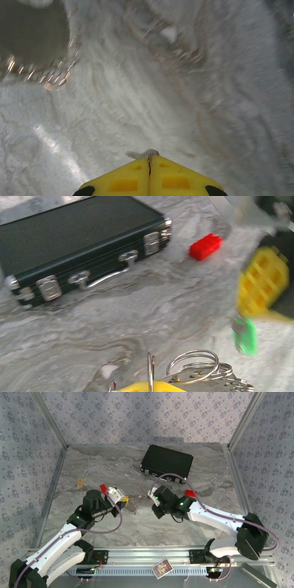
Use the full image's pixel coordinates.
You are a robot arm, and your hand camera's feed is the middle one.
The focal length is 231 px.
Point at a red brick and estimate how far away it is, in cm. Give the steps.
Location: (205, 245)
Edges: (191, 257), (220, 236)
Size in the image = √((220 - 191)² + (257 - 236)²) = 36 px
Physical size ≈ 7.1 cm
Distance from the camera = focal length · physical size / size in the image = 231 · 7.1 / 36 = 45.6 cm
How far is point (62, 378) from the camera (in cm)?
29.7
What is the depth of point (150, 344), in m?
0.324
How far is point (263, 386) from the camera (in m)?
0.275
